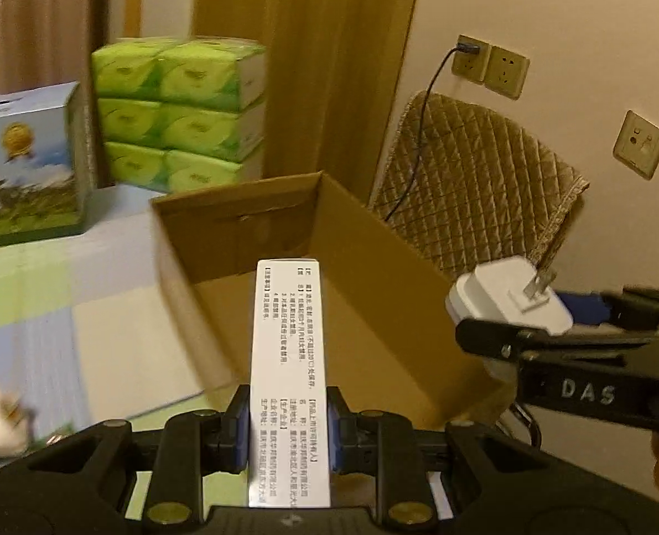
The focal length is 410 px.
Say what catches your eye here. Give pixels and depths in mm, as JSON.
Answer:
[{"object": "slim white printed carton", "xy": [290, 380], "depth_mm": 137}, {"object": "pastel checked tablecloth", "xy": [24, 331], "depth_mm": 370}, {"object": "open brown cardboard box", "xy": [356, 252], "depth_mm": 472}]

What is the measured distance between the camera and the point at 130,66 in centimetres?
50.3

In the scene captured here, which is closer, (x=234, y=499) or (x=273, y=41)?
(x=234, y=499)

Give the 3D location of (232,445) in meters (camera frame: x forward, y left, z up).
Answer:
(0.096, 0.024, -0.045)

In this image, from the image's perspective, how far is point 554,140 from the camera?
2.146 ft

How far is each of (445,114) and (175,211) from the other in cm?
59.3

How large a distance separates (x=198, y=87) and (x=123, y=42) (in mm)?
169

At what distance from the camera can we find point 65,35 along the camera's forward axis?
38.55 inches

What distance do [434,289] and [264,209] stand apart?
214mm

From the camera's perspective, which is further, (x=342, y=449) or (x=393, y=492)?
(x=342, y=449)

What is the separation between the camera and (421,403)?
410mm

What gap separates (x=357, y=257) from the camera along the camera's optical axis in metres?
0.472

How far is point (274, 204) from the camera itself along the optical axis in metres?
0.474

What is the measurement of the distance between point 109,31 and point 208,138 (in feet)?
2.986

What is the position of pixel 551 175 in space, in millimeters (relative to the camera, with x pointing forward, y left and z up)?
(622, -381, 161)

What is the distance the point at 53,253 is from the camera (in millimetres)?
479

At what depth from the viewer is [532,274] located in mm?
231

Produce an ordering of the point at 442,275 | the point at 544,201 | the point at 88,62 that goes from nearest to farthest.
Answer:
the point at 442,275
the point at 544,201
the point at 88,62
